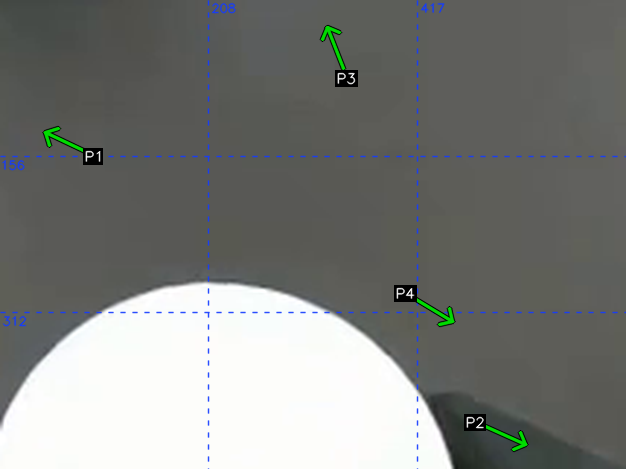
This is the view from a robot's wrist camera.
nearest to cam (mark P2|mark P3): mark P2
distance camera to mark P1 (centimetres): 21.8
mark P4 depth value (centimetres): 21.9
